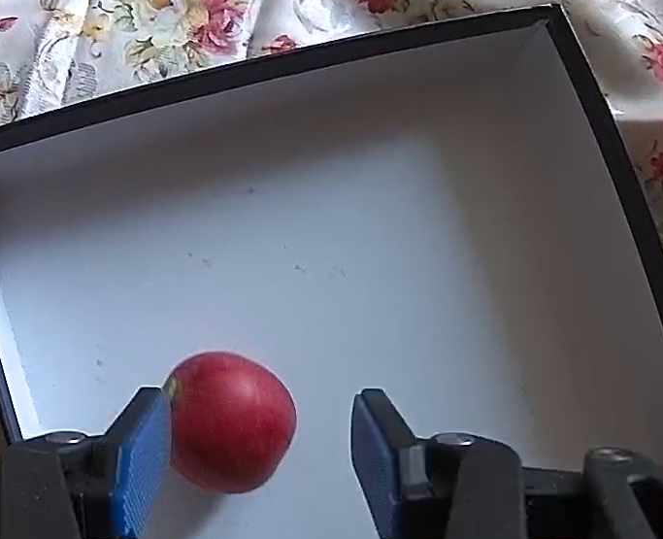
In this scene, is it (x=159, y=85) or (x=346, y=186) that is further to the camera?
(x=346, y=186)

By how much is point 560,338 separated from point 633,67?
108 mm

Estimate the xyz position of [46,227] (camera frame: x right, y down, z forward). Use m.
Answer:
(-0.092, -0.013, 0.222)

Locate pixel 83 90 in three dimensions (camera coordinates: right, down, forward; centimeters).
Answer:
(-8.7, -6.3, 24.0)

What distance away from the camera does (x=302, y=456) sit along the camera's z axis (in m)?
0.228

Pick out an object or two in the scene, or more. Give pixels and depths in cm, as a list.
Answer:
- white box (320, 186): 24.6 cm
- red fruit (232, 421): 18.0 cm

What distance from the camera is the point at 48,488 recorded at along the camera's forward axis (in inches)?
3.30

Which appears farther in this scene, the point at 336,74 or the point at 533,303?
the point at 533,303

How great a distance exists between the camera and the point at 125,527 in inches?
3.94

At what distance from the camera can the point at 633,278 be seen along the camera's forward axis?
241 mm

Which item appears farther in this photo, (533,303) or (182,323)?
(533,303)

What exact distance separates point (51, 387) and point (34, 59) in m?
0.115

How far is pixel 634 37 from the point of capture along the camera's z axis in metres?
0.260

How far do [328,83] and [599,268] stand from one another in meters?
0.118

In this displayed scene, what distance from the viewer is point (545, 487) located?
0.099 metres

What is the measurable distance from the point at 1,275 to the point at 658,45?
260 mm

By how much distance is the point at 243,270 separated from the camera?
23.5cm

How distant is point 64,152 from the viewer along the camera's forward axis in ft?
0.696
